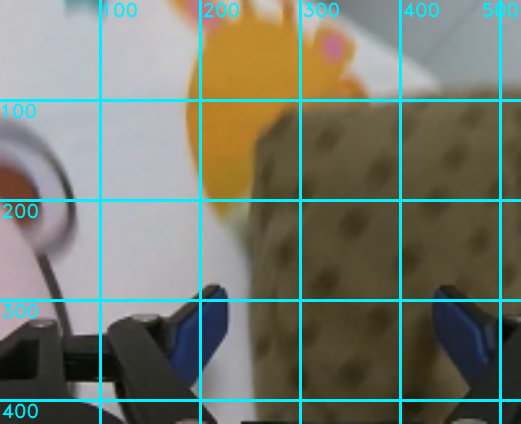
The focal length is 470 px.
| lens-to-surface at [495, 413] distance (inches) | 2.5 |
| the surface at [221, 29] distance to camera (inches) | 12.6 |
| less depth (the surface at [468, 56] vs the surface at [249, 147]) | surface at [249, 147] |
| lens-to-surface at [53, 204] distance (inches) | 7.5 |
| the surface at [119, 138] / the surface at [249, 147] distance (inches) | 3.1 |
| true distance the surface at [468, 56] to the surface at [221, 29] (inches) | 27.5 |
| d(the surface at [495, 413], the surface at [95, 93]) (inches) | 9.2 |
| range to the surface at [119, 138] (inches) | 9.0 |
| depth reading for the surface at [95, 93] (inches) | 9.3 |
